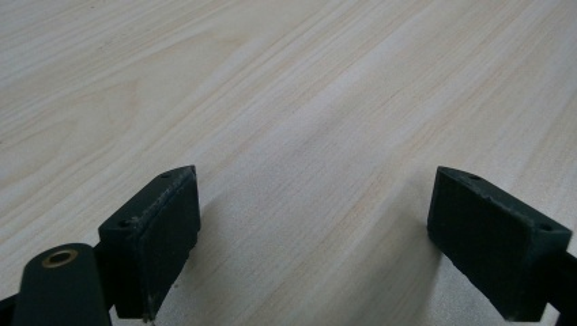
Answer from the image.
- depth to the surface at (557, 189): 0.116 m
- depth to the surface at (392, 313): 0.097 m
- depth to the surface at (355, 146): 0.125 m
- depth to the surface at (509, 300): 0.063 m
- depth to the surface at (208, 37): 0.153 m
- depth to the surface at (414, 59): 0.147 m
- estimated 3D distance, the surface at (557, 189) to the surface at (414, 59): 0.082 m
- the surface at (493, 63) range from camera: 0.146 m
